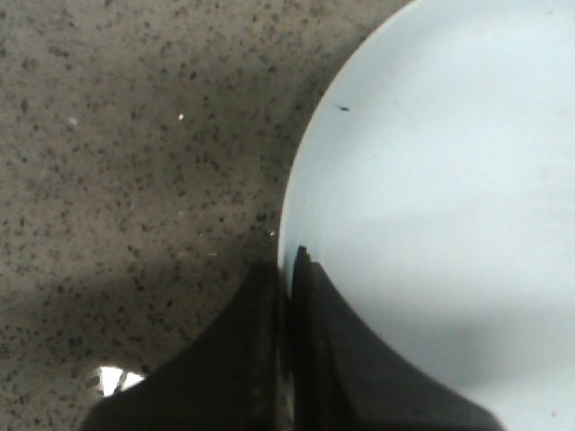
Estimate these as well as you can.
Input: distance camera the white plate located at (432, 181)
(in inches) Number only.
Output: 5.8
